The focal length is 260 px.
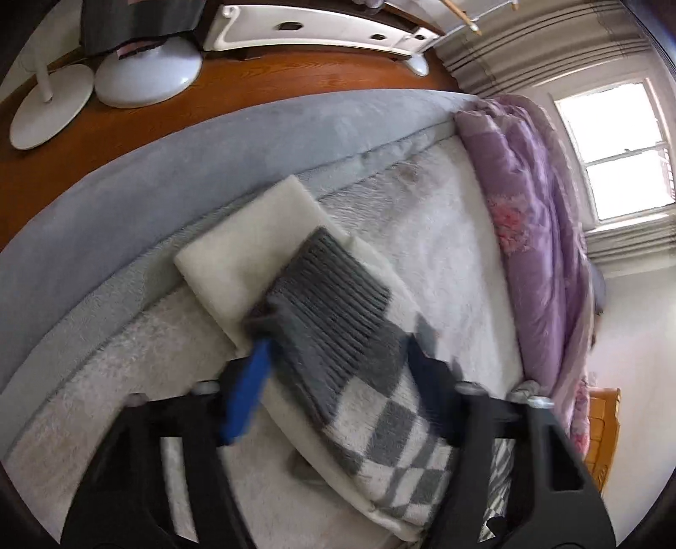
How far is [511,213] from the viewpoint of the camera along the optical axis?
42.7cm

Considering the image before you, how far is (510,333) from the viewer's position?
48.5 centimetres

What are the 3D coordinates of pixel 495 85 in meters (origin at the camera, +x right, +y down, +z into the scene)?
(1.865, -2.285, 2.068)

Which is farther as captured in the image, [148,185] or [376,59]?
[376,59]

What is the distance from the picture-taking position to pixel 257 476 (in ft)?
0.511

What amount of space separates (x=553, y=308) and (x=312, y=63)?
157.0 cm

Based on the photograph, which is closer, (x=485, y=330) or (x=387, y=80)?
(x=485, y=330)

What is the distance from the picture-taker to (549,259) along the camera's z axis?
0.442 meters

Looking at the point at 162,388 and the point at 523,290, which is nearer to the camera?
the point at 162,388

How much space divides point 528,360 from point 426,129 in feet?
1.923

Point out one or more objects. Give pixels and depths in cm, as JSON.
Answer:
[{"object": "grey cuff", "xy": [333, 287], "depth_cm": 16.8}]

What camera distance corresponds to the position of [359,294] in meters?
0.175

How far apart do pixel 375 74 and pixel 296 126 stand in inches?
71.77

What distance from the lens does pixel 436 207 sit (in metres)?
0.330

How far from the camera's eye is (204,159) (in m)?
0.170

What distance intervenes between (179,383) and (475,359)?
41.4 centimetres

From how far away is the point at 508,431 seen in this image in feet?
0.209

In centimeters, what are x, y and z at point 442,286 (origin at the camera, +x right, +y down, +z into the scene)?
(12.8, 1.3, 30.9)
